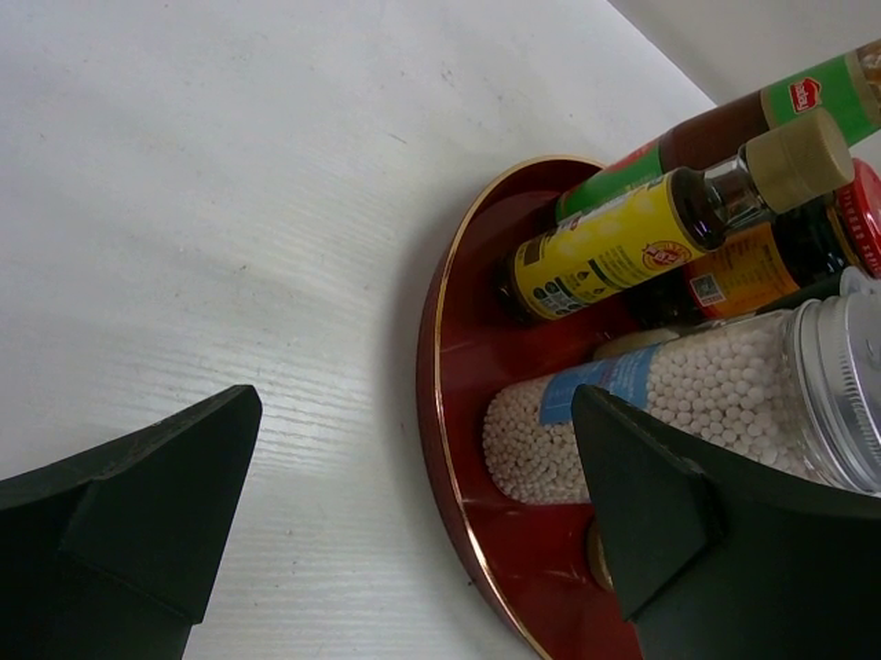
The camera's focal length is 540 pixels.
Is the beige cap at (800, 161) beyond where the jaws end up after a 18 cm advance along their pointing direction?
No
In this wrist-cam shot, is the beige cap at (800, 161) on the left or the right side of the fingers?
The answer is right.
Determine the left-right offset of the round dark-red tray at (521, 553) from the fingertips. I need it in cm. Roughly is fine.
Maybe 5 cm to the right.
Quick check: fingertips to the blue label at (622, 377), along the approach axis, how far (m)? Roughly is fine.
I'd say 0.03 m.
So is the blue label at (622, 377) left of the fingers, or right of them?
I'm going with right.
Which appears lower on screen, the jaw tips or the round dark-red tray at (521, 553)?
The round dark-red tray at (521, 553) is lower in the picture.
